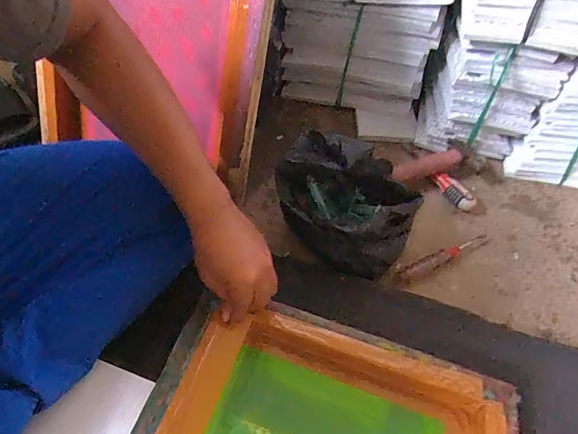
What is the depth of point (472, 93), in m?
0.588
